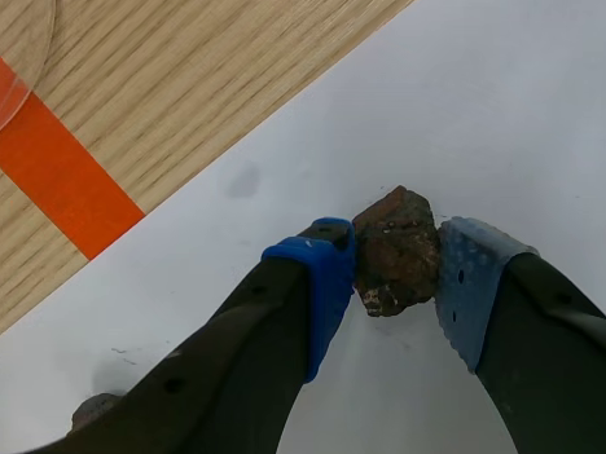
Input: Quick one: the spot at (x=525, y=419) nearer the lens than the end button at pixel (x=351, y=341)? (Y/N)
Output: I don't see any end button in this image.
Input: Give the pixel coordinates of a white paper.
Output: (x=593, y=122)
